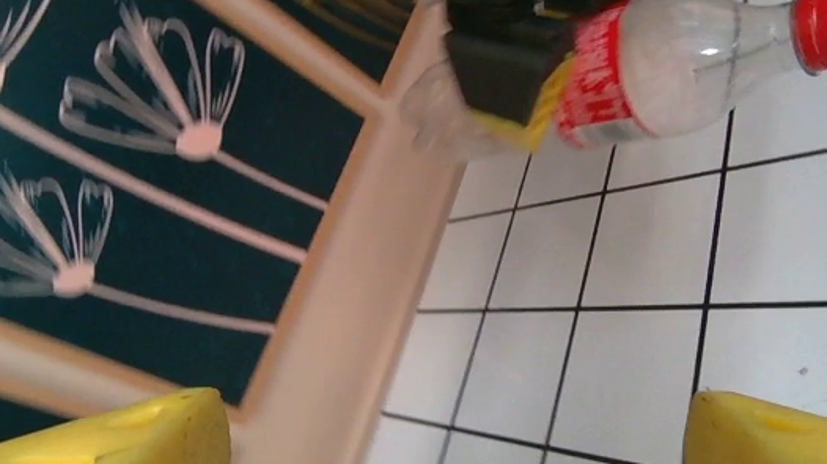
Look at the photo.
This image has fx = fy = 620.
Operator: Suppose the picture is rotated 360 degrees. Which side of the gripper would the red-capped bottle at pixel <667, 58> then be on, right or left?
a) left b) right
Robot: b)
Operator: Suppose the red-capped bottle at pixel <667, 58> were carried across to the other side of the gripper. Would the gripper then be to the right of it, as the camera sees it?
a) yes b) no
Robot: a)
